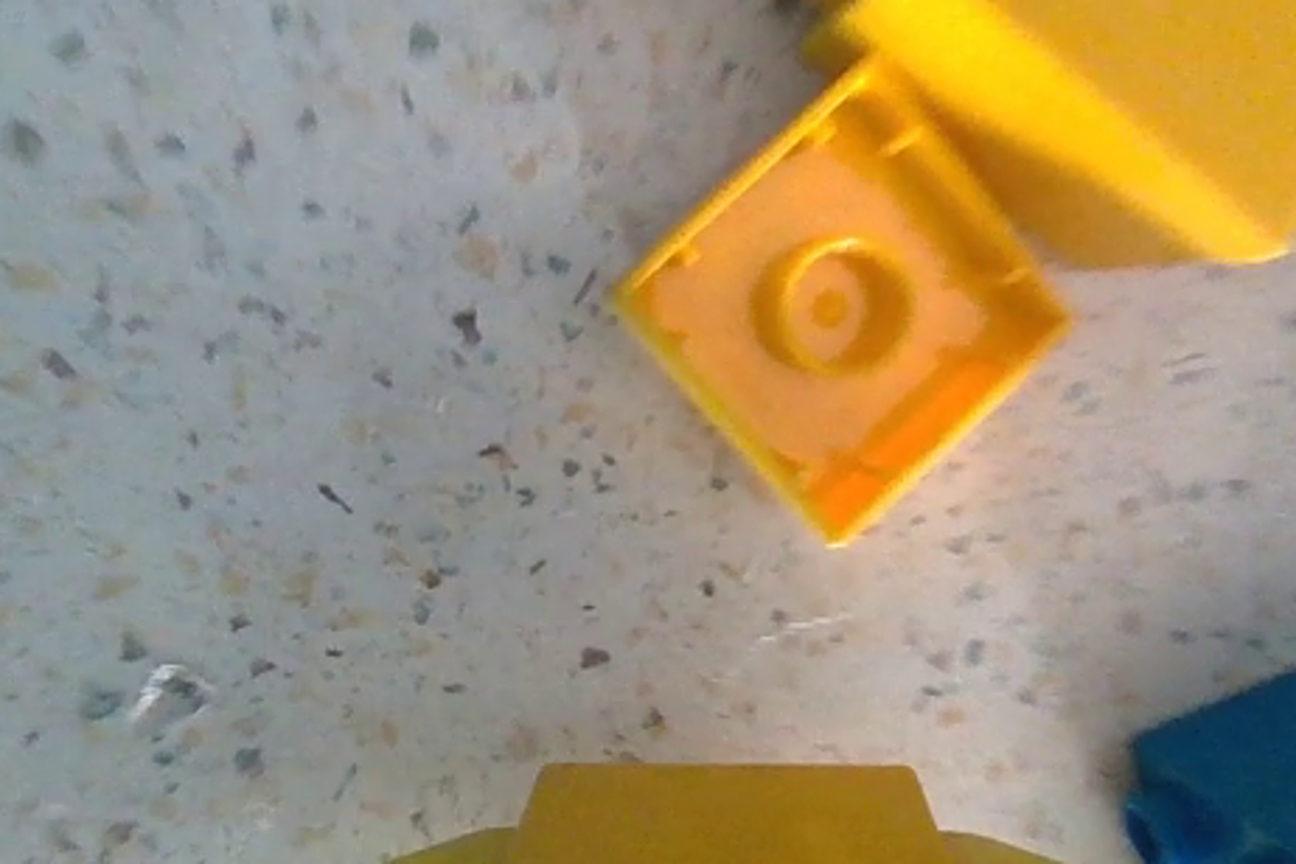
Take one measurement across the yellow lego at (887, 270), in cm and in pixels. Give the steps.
True span ≈ 3.1 cm
Opposite edges: (720, 425), (978, 187)
Apparent span = √((978 − 720)² + (425 − 187)²) = 351 px
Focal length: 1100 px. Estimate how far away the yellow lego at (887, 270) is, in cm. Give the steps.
Depth = focal length × true span / apparent span = 1100 × 3.1 / 351 = 9.7 cm
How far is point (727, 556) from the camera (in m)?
0.114
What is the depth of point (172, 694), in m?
0.105
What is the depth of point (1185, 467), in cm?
12.2
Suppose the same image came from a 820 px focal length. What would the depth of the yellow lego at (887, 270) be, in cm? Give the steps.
Depth = focal length × true span / apparent span = 820 × 3.1 / 351 = 7.2 cm
